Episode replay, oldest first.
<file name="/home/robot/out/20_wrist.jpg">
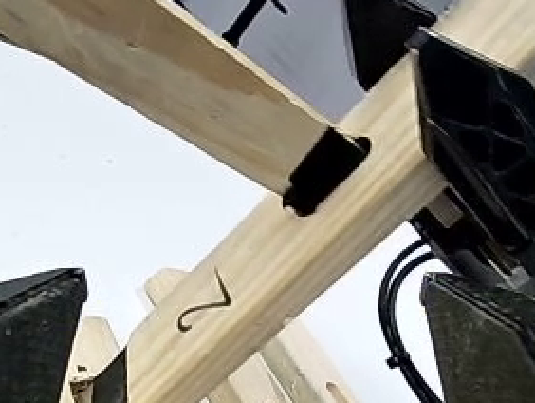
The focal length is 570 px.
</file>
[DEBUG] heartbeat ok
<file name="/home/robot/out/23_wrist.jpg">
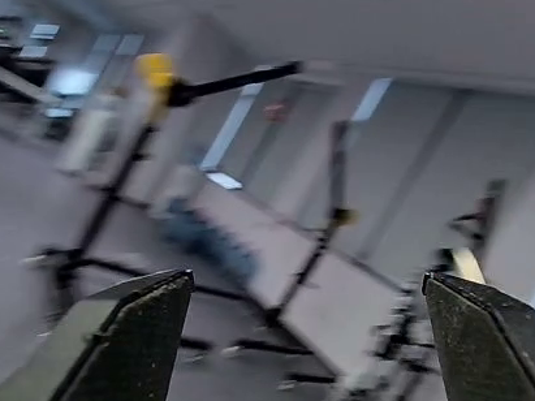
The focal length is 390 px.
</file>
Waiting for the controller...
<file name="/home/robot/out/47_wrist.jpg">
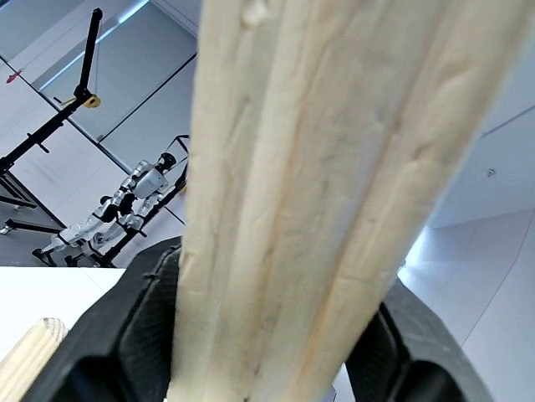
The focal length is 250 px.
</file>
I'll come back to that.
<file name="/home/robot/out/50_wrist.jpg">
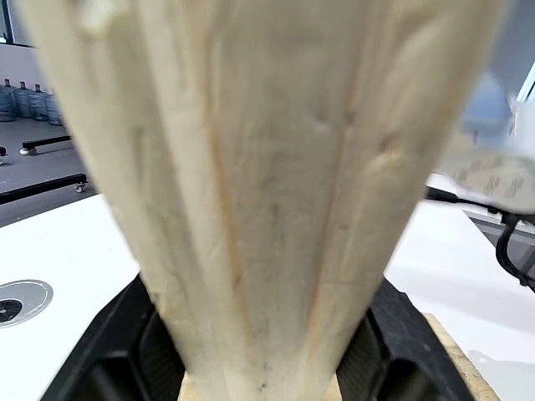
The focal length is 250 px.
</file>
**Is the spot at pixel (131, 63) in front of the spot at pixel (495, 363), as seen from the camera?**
Yes.

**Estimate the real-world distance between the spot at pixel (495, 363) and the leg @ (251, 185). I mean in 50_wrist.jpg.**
35.9cm.

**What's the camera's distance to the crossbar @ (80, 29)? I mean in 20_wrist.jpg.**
13.3cm.

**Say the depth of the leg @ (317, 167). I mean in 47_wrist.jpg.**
4.8cm.

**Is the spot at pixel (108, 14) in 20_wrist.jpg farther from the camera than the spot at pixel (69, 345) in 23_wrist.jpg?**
Yes.

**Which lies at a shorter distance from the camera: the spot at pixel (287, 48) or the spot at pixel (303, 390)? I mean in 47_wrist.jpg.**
The spot at pixel (287, 48).

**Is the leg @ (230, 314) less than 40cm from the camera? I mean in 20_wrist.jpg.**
Yes.

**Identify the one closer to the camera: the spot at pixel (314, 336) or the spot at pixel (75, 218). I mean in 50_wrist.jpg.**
The spot at pixel (314, 336).

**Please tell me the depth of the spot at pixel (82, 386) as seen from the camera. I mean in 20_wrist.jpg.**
22.0cm.

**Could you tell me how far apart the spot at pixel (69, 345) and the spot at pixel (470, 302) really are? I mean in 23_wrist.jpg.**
6.9cm.

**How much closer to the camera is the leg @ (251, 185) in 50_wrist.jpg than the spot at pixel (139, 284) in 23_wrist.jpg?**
2.5cm.

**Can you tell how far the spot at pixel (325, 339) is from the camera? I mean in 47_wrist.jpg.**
6.2cm.

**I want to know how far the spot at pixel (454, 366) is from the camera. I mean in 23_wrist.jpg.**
7.5cm.

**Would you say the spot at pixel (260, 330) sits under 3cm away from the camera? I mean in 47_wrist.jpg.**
No.

